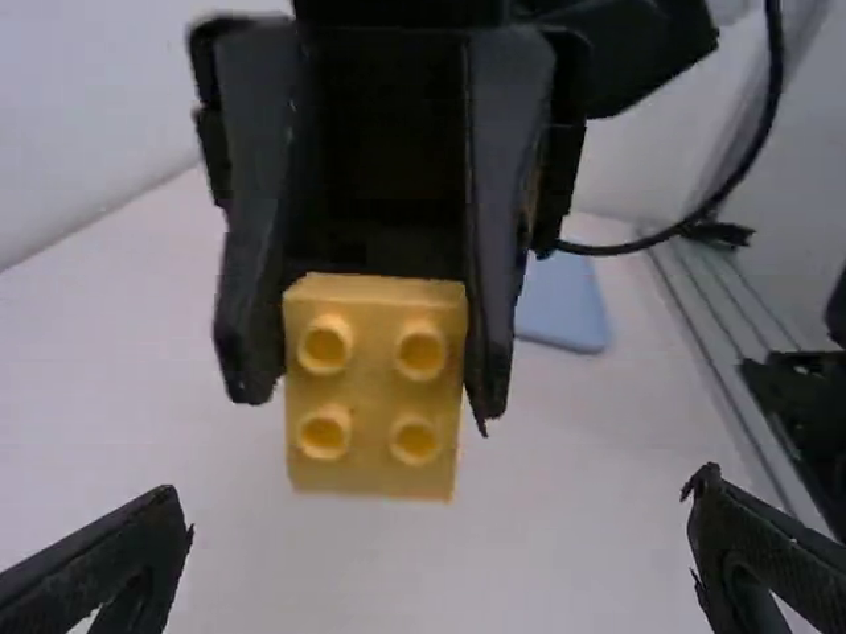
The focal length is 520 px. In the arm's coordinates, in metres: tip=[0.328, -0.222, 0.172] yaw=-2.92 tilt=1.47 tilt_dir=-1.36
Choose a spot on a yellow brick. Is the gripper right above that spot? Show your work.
Yellow brick: at (376, 386)
Where the gripper would land: (437, 509)
Offset right in the picture ~ -0.013 m
Offset up in the picture ~ 0.006 m
Picture right, in the arm's axes = (cos(yaw), sin(yaw)) = (cos(-2.92), sin(-2.92)) = (-0.976, -0.220)
Picture up, in the arm's axes = (-sin(yaw), cos(yaw)) = (0.220, -0.976)
Move = offset right * picture right + offset up * picture up = -0.013 * (-0.976, -0.220) + 0.006 * (0.220, -0.976) = (0.014, -0.003) m
Goal = tip + move = (0.328, -0.222) + (0.014, -0.003) = (0.342, -0.225) m
Distance to move = sqrt(0.014**2 + (-0.003)**2) = 0.014 m
Lined up (within 0.02 m)? 0.014 < 0.02, so yes
